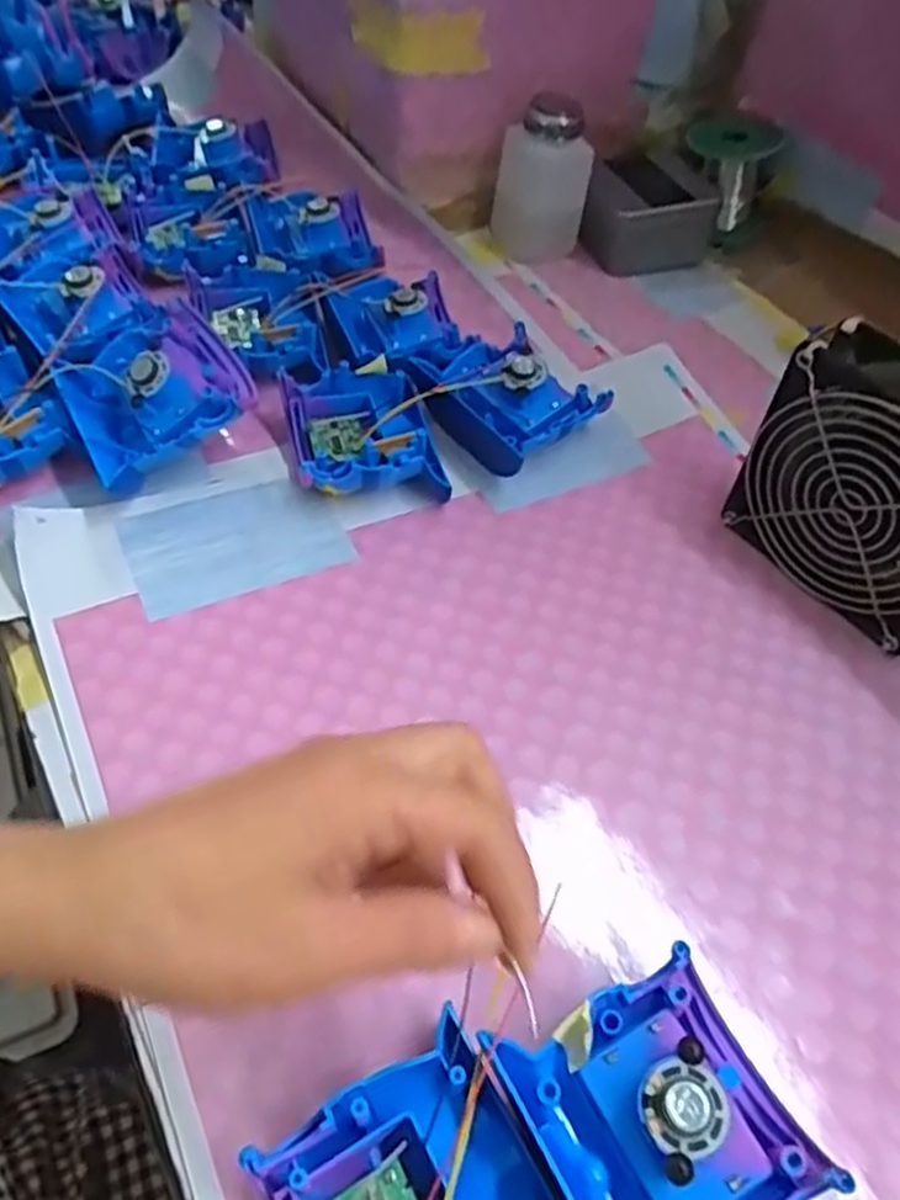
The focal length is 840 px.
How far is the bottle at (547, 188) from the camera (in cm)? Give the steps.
Edges: (558, 93), (528, 263)
Physical size ≈ 12.5 cm
Apparent size = sqrt((558 - 528)^2 + (263 - 93)^2) = 173 px
Distance from the camera = focal length * physical size / apparent size = 840 * 12.5 / 173 = 60.7 cm
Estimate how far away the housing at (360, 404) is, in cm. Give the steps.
Edges: (282, 375), (449, 499)
Physical size ≈ 11.6 cm
Apparent size = sqrt((449 - 282)^2 + (499 - 375)^2) = 208 px
Distance from the camera = focal length * physical size / apparent size = 840 * 11.6 / 208 = 46.8 cm
